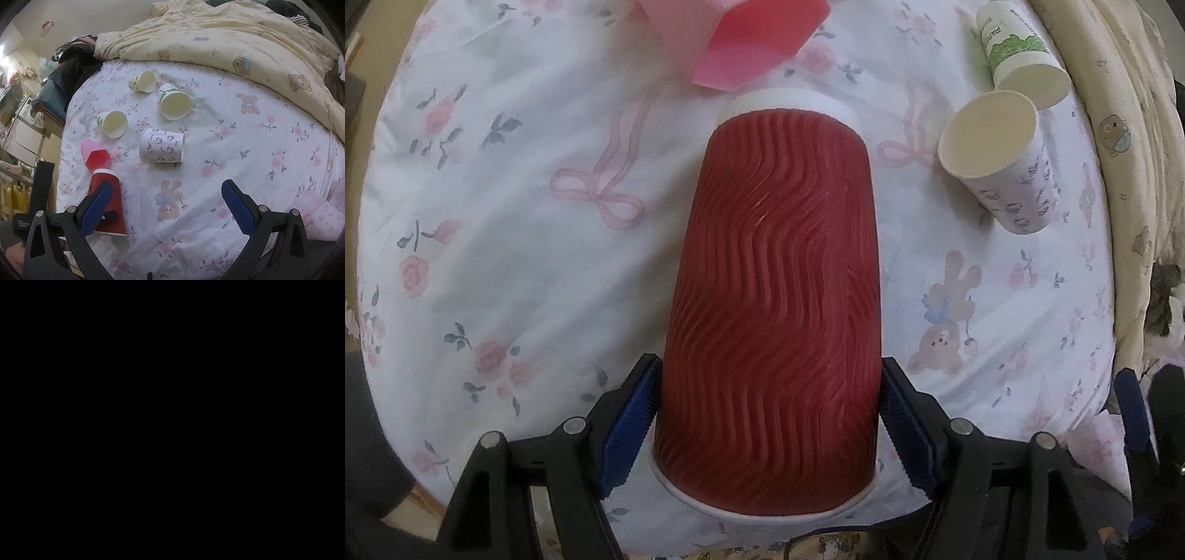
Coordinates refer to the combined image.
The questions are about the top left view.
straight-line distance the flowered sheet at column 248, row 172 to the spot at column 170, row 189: 14.3 cm
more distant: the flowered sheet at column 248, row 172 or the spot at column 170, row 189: the spot at column 170, row 189
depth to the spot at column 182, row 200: 21.4 cm
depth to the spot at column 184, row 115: 30.3 cm
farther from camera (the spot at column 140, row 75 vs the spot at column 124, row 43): the spot at column 124, row 43
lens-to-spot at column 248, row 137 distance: 21.8 cm
